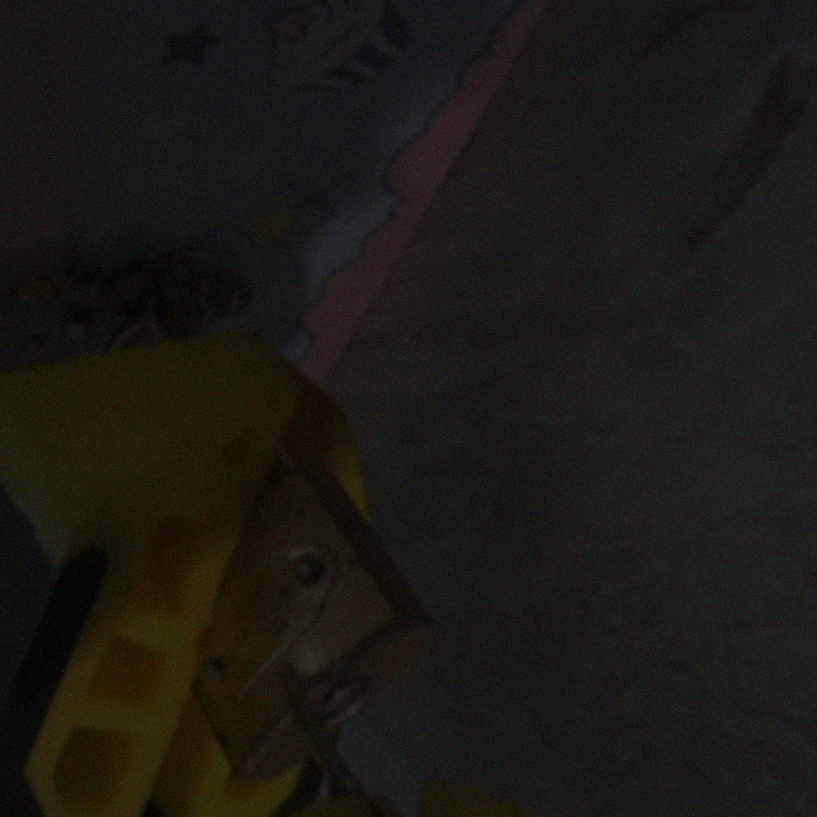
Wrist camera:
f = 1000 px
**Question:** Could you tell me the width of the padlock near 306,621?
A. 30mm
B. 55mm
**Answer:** A. 30mm

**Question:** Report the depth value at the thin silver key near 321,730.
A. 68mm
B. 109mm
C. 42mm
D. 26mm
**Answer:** B. 109mm

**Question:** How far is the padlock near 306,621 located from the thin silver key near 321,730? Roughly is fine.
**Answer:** 13mm

